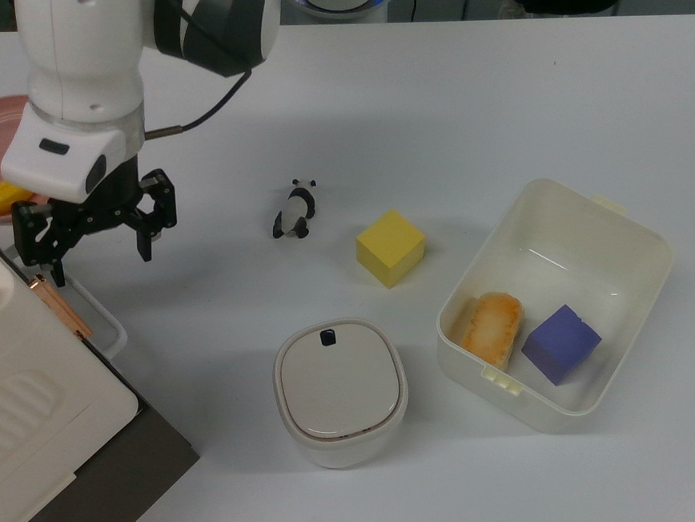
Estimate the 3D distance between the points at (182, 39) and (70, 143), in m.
0.122
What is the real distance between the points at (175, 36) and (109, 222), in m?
0.202
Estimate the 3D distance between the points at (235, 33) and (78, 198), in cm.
17.8
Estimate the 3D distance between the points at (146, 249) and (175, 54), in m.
0.224
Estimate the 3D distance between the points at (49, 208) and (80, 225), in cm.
3.0
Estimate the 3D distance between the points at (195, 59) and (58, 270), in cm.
25.4
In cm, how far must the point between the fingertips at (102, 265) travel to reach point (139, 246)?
4.2
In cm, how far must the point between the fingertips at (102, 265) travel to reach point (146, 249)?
4.6
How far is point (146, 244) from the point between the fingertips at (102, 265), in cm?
5.1
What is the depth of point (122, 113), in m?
0.561
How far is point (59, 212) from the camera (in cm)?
64.0
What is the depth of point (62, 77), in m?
0.518
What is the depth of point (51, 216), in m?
0.642
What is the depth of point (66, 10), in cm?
48.0
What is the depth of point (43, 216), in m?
0.640
